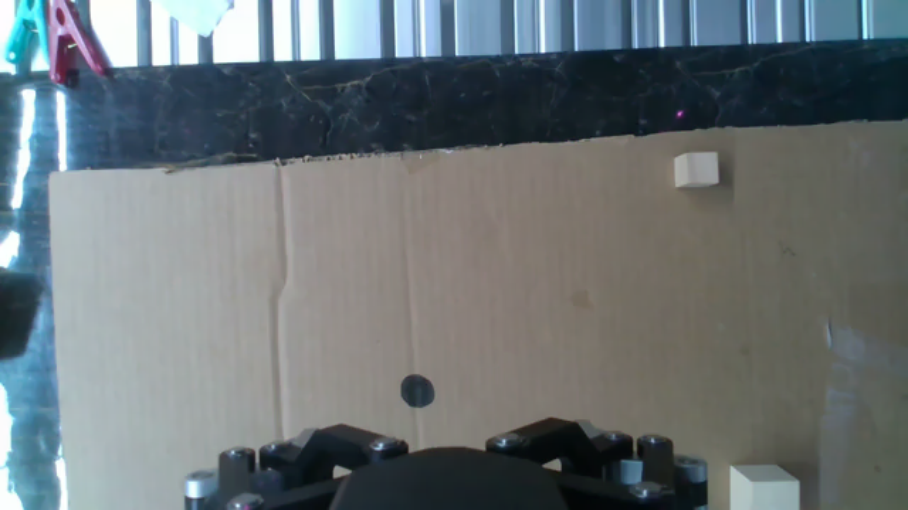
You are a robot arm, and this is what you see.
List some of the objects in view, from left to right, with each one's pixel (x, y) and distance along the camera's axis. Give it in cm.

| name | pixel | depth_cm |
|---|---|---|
| green plastic clothespin | [20, 34] | 40.9 |
| red plastic clothespin | [67, 33] | 40.5 |
| white cube | [690, 169] | 40.2 |
| cardboard sheet | [731, 295] | 42.0 |

